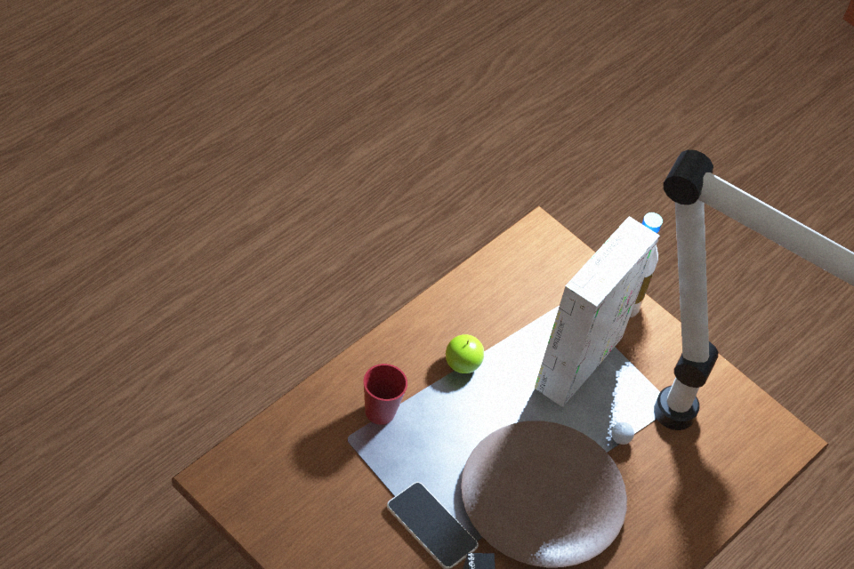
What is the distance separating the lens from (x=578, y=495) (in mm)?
2651

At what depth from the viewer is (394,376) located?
266.8cm

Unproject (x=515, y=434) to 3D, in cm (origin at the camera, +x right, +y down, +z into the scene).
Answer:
(14.1, 23.9, 269.4)

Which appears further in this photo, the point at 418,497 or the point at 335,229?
the point at 335,229

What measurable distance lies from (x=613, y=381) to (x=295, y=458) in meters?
0.547

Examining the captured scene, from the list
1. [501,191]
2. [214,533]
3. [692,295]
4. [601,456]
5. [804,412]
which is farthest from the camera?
[501,191]

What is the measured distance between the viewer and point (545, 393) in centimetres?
275.6

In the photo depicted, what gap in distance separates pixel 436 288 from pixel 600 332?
0.336m

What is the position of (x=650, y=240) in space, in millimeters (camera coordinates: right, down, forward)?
(346, -68, 2617)

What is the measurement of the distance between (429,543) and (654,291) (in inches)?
50.81

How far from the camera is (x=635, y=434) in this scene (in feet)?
8.992

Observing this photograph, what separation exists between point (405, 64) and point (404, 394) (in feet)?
5.048

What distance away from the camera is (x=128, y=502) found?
10.615 ft

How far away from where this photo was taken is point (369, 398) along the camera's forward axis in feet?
8.636

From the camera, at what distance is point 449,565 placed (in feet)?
8.355

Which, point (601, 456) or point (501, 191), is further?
point (501, 191)

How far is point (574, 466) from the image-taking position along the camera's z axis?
2682 millimetres
